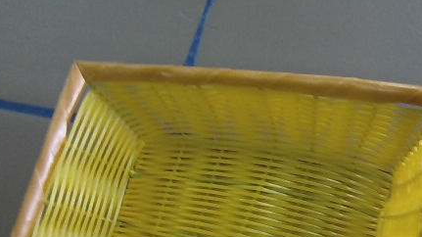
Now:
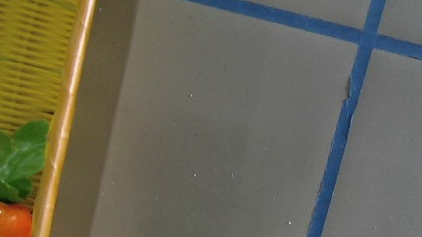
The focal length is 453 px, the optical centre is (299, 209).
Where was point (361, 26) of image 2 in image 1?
out of view
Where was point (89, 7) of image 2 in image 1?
out of view
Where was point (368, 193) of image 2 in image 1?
out of view
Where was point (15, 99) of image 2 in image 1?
out of view
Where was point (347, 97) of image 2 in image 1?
out of view
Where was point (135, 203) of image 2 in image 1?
out of view
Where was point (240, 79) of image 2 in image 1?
out of view
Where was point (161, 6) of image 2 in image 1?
out of view
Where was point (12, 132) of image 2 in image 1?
out of view
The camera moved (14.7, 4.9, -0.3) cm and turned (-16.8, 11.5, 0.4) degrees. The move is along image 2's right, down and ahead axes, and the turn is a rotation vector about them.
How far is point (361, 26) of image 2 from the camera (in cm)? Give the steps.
In image 1: out of view, so can't triangulate
Depth by eye ≈ 32.0 cm
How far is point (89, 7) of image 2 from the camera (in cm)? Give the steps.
In image 1: out of view, so can't triangulate
Depth by eye ≈ 26.1 cm
